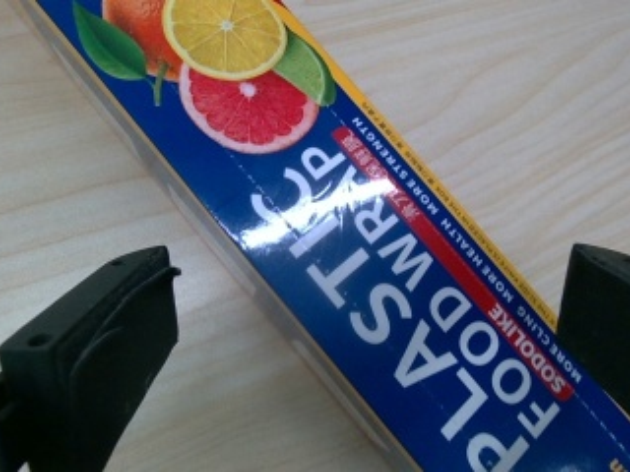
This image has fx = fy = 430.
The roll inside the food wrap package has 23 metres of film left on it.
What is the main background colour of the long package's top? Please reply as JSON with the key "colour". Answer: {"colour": "blue"}
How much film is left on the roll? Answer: 23 metres
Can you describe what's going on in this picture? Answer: A long, printed box of plastic food wrap lies diagonally on a pale wood-grain surface. Its top is decorated with citrus fruit pictures and large white lettering. Two black gripper fingers reach in from the left and right edges.
Give the depth of the box at (x=380, y=266) relative to the camera. Answer: ~99 mm.
Looking from the camera, how much further away is the spot at pixel (x=75, y=115) than the spot at pixel (x=280, y=215)? Answer: ~50 mm.
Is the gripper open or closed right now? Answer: It's open.
